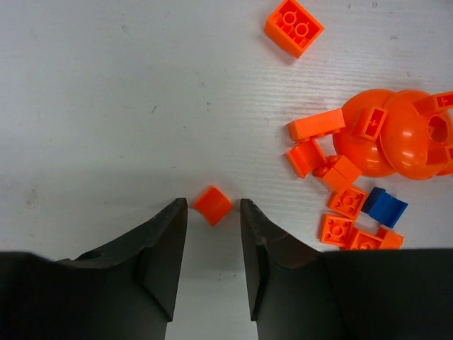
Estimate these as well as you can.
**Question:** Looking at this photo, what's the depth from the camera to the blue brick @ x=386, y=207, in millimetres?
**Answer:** 146 mm

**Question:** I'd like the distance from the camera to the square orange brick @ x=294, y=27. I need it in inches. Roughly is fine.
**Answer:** 5 in

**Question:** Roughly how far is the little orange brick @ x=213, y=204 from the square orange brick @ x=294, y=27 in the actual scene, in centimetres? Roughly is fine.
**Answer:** 10 cm

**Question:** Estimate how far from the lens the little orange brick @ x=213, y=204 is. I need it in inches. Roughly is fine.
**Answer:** 6 in

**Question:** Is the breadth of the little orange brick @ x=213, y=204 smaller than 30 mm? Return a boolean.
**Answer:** true

